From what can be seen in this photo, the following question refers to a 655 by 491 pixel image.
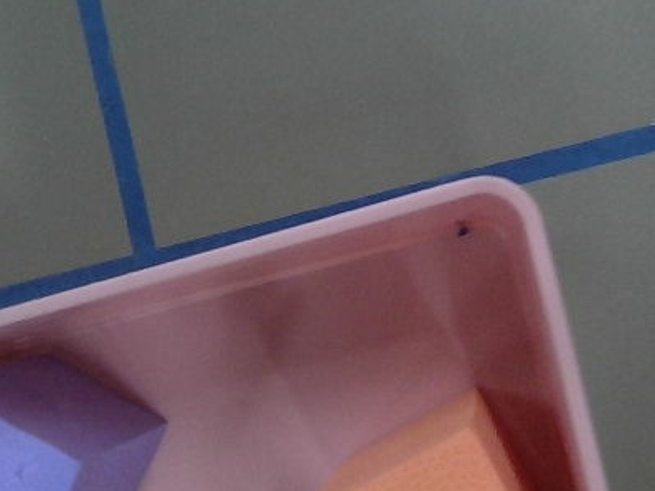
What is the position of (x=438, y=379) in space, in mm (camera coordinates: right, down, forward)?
(42, 50, 286)

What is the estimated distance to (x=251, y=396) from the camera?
1.002ft

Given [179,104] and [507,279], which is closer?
[507,279]

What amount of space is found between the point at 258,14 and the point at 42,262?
137 mm

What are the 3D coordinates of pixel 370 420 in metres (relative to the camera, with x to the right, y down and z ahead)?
(0.017, 0.067, 0.294)

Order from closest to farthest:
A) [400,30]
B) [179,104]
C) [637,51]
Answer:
[637,51] → [400,30] → [179,104]

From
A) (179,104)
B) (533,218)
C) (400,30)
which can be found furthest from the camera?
(179,104)

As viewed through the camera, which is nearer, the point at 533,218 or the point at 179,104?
the point at 533,218

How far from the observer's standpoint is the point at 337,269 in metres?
0.29

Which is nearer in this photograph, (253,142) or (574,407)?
(574,407)

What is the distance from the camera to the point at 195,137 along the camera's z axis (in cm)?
30.9

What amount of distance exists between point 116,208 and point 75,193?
0.02 metres

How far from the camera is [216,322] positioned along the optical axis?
1.009ft

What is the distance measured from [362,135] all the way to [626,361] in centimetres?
12.9

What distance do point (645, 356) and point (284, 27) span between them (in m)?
0.18

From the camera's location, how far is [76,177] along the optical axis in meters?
0.32

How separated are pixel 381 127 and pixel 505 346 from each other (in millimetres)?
95

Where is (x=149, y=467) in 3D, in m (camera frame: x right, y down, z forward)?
(-0.071, 0.088, 0.317)

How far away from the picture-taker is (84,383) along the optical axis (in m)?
0.32

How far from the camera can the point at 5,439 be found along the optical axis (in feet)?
0.87

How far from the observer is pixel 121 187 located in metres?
0.32

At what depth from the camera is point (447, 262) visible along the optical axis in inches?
11.15

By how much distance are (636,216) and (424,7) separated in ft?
0.37
